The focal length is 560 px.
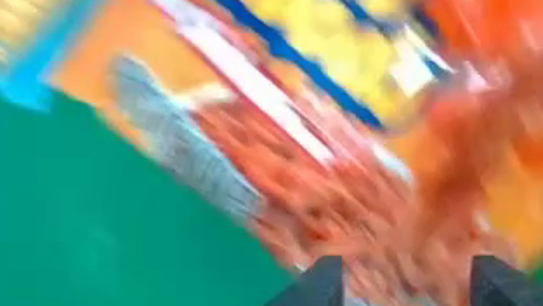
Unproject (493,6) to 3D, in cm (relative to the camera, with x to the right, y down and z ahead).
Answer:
(4.6, -3.0, 11.3)

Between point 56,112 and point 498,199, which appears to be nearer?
point 498,199

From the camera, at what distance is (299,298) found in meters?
0.084

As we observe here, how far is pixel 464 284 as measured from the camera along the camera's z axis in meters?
0.120

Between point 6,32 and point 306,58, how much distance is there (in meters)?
0.125

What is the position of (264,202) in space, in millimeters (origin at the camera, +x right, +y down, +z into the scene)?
(-1, 11, 132)

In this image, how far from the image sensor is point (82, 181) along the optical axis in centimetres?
21.6

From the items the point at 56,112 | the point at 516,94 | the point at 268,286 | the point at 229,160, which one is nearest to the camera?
the point at 516,94

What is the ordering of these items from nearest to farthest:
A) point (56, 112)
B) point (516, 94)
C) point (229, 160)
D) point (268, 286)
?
point (516, 94)
point (229, 160)
point (268, 286)
point (56, 112)

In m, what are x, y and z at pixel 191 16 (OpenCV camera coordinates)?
(-0.018, -0.032, 0.143)

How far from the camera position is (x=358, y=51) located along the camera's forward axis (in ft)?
0.407

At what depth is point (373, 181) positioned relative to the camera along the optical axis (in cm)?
12.1

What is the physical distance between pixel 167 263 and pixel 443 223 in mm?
107

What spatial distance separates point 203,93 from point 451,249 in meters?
0.068

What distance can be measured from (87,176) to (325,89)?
120 mm

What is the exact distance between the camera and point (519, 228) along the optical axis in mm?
117

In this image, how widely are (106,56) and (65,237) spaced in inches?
3.55

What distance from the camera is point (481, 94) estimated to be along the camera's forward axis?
11.4cm

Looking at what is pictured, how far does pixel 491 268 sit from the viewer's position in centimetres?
9.2

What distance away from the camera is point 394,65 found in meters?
0.121

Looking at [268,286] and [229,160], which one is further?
[268,286]

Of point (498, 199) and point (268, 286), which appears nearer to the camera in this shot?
point (498, 199)
